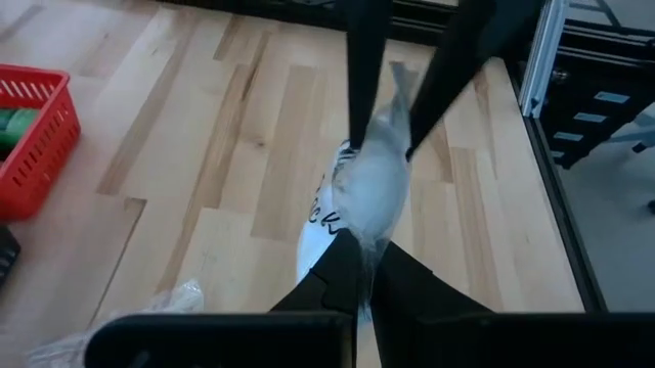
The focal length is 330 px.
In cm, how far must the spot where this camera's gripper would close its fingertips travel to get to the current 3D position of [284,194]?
18.4

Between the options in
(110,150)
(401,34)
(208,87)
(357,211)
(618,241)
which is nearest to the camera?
(357,211)

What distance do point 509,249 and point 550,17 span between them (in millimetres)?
280

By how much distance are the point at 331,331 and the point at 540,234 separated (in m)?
0.326

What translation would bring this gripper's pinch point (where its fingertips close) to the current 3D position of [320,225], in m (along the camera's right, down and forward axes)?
(-0.013, -0.006, 0.007)

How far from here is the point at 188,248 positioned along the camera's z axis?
0.823 ft

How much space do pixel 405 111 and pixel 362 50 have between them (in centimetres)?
2.3

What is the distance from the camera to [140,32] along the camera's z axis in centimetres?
37.9

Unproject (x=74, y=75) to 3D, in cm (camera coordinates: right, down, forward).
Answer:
(-25.9, -11.4, 33.1)

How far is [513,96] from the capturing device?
1.313 ft

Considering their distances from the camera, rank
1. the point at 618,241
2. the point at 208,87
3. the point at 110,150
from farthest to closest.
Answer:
the point at 618,241 → the point at 208,87 → the point at 110,150

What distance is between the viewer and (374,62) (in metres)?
0.096

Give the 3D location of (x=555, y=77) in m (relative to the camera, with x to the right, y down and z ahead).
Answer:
(0.312, -0.153, 0.455)

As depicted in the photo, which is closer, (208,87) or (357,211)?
(357,211)

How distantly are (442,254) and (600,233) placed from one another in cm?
138.3

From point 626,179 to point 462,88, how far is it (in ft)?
6.065

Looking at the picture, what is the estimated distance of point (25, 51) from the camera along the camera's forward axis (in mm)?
339

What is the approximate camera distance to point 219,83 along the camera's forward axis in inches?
13.80

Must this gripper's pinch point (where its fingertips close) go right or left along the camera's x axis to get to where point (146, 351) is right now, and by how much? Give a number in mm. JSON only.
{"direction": "left", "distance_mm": 30}

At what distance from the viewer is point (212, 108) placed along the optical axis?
330mm

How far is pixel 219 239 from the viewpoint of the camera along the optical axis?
257 mm

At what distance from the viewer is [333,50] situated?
40.4 cm

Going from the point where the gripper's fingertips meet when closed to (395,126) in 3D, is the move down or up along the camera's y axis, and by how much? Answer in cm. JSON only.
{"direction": "up", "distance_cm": 3.8}

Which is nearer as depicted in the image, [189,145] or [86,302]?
[86,302]

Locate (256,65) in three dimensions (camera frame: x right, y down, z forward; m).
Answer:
(-0.083, -0.137, 0.372)

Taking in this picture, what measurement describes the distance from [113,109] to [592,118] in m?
0.627

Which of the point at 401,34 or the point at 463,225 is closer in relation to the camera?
the point at 463,225
